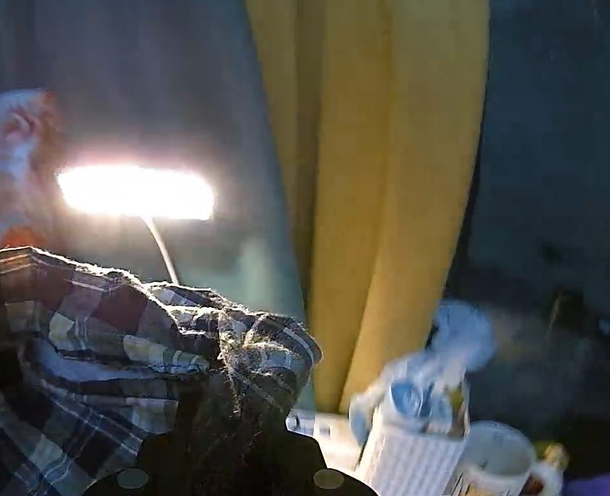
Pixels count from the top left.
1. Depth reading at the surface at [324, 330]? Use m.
From the lens, the surface at [324, 330] is about 0.442 m away.
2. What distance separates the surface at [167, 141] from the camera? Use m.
Relative to the camera, the surface at [167, 141] sits at a depth of 0.393 m.
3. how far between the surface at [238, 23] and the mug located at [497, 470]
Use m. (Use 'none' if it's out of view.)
The surface at [238, 23] and the mug located at [497, 470] sit about 0.485 m from each other.
